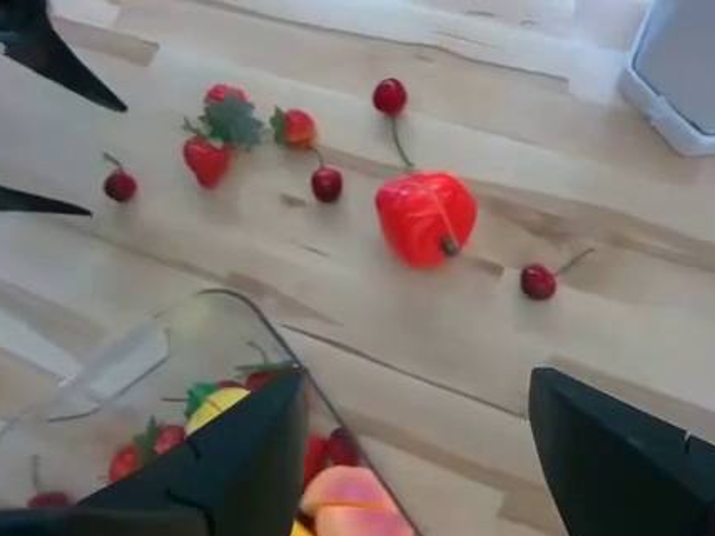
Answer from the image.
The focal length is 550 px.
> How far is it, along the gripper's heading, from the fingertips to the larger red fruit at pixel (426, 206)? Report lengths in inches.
Around 8.7 in to go.
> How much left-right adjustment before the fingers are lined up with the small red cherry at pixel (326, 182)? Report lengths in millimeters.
Roughly 48 mm to the left for the small red cherry at pixel (326, 182).
